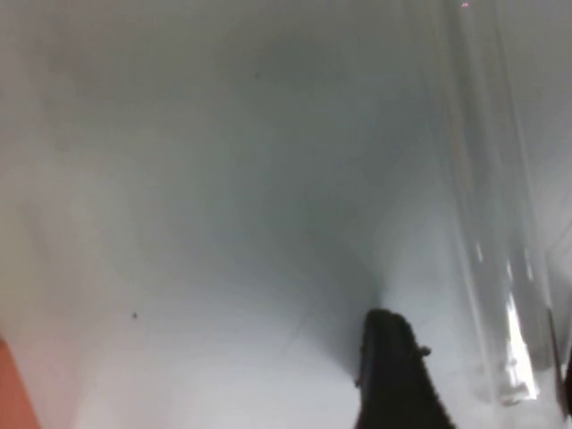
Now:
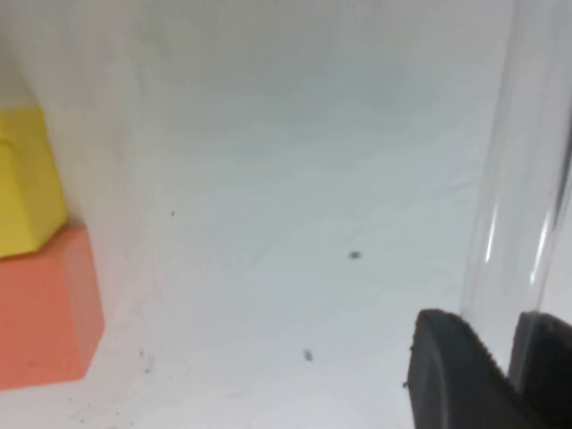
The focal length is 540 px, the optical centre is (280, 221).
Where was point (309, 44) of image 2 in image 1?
out of view
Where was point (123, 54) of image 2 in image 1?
out of view
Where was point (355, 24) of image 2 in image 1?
out of view
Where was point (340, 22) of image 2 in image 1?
out of view
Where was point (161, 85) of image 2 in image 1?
[53, 36]
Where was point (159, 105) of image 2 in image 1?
[57, 75]
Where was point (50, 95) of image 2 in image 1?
out of view
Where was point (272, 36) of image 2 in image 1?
out of view
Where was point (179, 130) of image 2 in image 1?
[100, 116]
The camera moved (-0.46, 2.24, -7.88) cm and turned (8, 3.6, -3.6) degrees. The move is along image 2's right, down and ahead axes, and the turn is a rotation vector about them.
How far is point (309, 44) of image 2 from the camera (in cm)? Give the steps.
In image 1: out of view, so can't triangulate
Estimated depth ≈ 17.4 cm
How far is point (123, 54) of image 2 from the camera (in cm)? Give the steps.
In image 1: out of view, so can't triangulate
Estimated depth ≈ 17.1 cm
